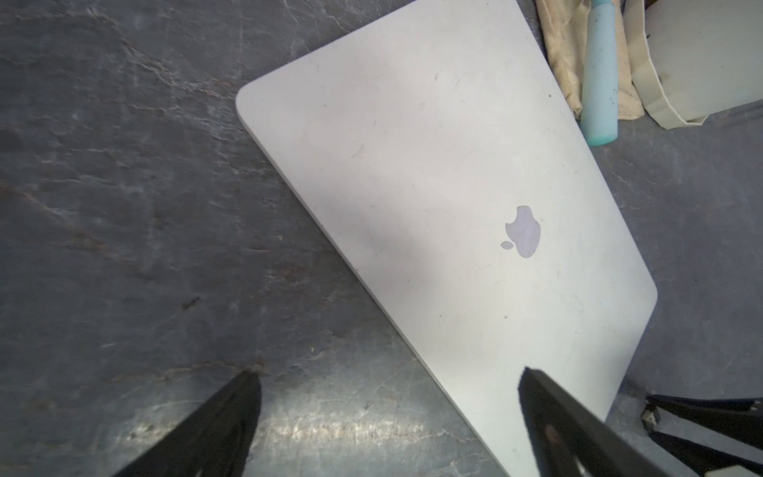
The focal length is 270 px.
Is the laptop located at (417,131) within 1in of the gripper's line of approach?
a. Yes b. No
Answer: b. No
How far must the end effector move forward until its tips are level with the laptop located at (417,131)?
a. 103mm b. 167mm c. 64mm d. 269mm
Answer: a. 103mm
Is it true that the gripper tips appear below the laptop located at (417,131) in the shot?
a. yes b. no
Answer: a. yes
